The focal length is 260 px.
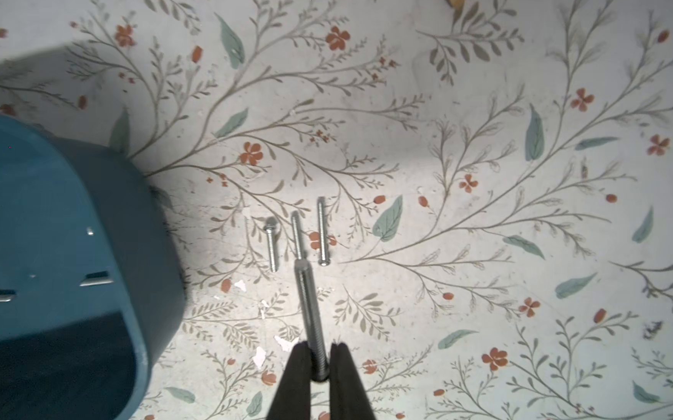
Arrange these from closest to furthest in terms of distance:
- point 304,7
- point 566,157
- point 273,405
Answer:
point 273,405
point 304,7
point 566,157

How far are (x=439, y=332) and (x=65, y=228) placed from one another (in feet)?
0.953

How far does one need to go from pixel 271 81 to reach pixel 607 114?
23.1 cm

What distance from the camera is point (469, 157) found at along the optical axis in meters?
0.187

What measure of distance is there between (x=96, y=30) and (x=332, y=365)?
0.238 metres

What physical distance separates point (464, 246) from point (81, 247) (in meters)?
0.283

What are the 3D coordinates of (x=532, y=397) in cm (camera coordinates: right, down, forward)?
(16.0, 14.4, 22.1)

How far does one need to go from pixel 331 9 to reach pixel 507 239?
195 millimetres

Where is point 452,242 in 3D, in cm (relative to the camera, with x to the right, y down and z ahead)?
(8.5, 2.2, 19.6)

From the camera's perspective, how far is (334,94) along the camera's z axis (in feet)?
0.578

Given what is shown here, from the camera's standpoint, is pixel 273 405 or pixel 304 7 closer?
pixel 273 405

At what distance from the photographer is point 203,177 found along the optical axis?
0.591 feet

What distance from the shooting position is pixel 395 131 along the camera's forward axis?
0.597 feet

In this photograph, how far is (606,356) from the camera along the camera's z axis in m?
0.218

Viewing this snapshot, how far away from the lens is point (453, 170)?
0.188 m

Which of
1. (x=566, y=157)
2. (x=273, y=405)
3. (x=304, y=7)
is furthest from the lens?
(x=566, y=157)

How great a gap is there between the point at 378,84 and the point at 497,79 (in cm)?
8.0

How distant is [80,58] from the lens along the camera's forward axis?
0.165m

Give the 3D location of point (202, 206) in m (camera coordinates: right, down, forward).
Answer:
(-0.098, -0.003, 0.183)

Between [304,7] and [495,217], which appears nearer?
[304,7]

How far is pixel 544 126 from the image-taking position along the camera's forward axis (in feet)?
0.611

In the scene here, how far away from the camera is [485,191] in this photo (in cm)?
19.1
